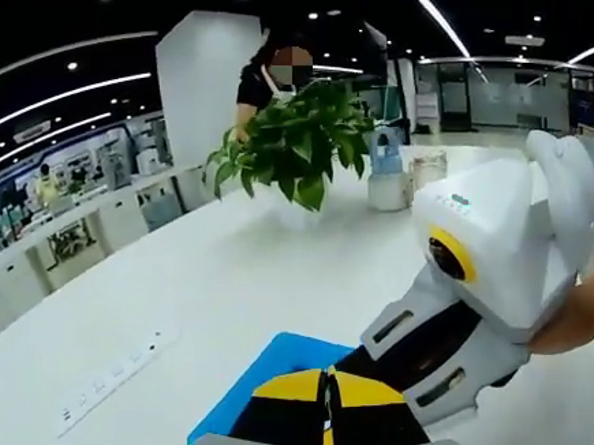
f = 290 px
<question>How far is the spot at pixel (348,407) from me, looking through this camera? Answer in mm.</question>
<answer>76</answer>
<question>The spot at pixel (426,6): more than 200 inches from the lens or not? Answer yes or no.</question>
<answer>No.</answer>
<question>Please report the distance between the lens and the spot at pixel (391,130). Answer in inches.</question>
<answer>26.7</answer>
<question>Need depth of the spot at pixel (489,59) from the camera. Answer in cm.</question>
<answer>400.0</answer>
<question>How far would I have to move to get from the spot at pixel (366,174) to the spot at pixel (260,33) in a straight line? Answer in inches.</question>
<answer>111.3</answer>
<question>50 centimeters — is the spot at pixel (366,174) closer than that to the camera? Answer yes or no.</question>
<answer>No.</answer>
